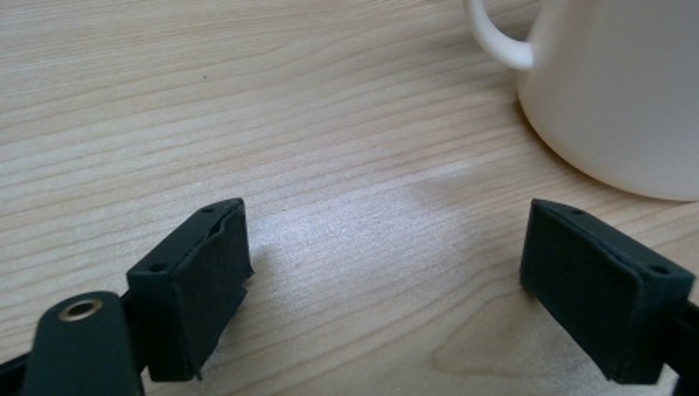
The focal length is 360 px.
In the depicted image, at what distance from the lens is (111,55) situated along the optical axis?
147mm

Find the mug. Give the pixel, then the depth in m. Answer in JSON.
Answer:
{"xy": [625, 91], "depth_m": 0.093}

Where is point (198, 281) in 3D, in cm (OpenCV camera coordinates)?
(-2.8, 1.5, 6.6)

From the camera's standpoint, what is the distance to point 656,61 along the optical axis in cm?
8.4

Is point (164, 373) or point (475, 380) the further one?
point (475, 380)

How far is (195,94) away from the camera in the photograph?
5.34 inches

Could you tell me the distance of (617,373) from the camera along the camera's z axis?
64 mm

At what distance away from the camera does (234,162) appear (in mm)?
121

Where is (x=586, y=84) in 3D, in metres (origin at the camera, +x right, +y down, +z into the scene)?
(0.066, -0.032, 0.100)

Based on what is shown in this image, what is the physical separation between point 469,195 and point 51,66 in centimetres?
16.9

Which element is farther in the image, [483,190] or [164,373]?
[483,190]

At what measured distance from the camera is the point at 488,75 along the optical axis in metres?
0.141

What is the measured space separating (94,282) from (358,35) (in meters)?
0.131

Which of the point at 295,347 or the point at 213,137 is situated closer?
the point at 295,347

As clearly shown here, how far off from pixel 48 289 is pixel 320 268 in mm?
77

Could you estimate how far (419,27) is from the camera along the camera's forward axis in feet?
0.507

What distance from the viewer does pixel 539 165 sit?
0.120 m
